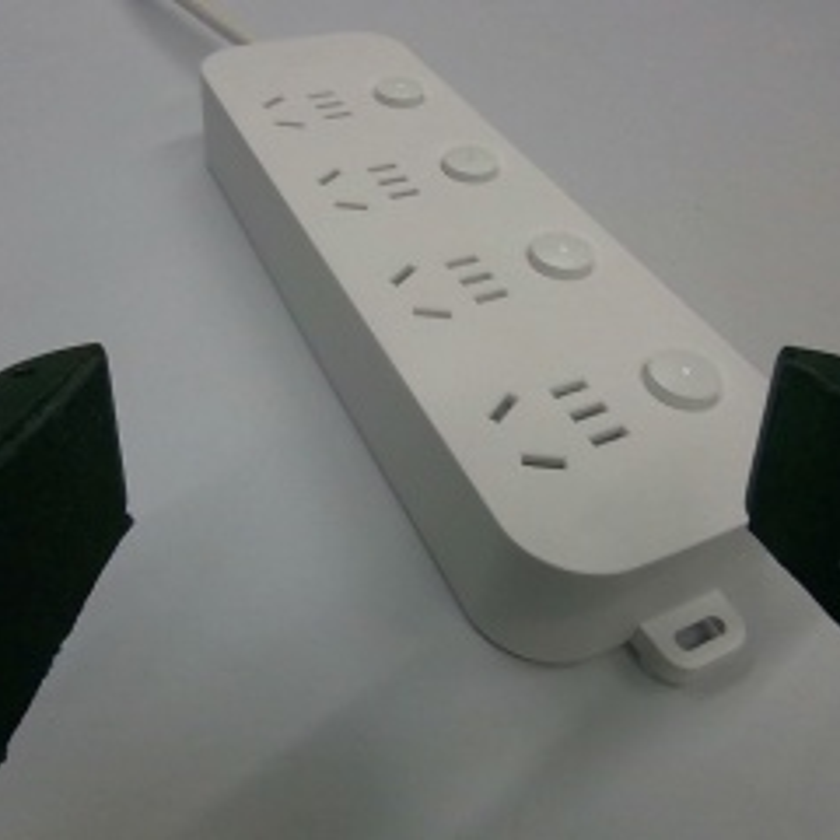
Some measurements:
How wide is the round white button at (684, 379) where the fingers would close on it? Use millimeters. Somewhere near 15 mm.
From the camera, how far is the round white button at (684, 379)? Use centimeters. That's 15.0 cm.
